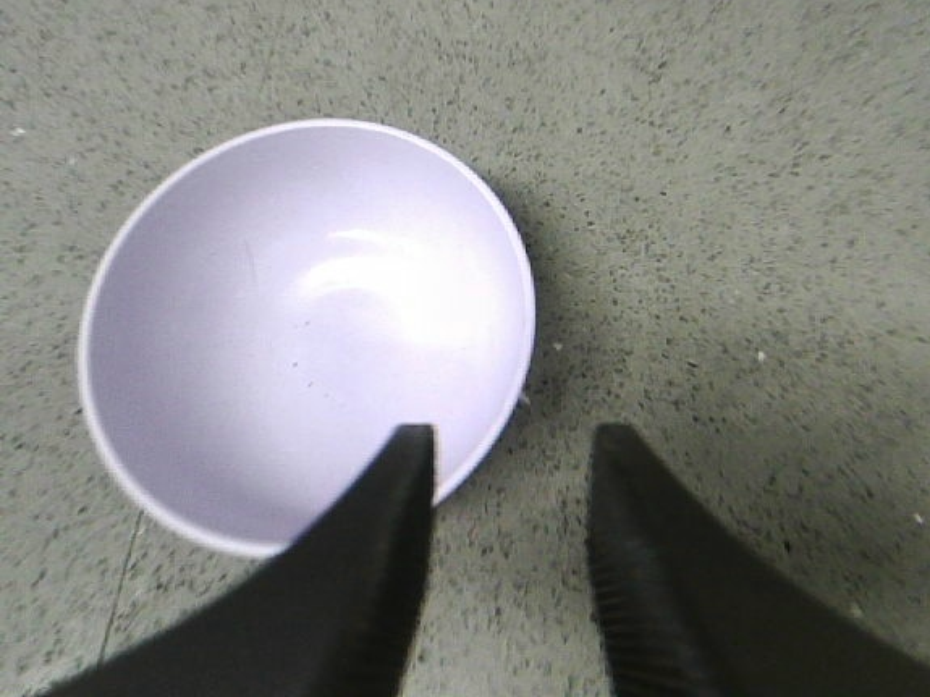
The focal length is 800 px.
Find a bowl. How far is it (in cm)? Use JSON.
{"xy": [317, 288], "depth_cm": 29.0}
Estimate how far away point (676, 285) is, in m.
0.304
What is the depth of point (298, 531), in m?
0.229
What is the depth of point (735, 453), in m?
0.280
